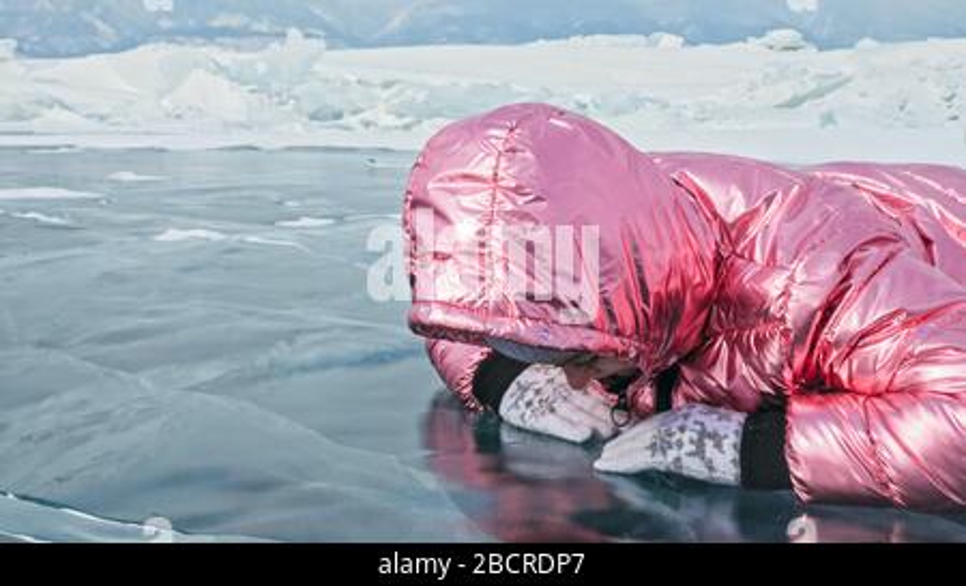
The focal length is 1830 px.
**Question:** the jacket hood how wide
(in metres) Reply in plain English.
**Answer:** For the jacket hood, the width is 0.34m.

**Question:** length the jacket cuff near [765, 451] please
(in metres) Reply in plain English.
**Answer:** A ruler laid along the jacket cuff near [765, 451] would read about 0.09m.

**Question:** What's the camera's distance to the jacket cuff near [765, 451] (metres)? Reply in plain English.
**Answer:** The range from the camera to the jacket cuff near [765, 451] is 2.02m.

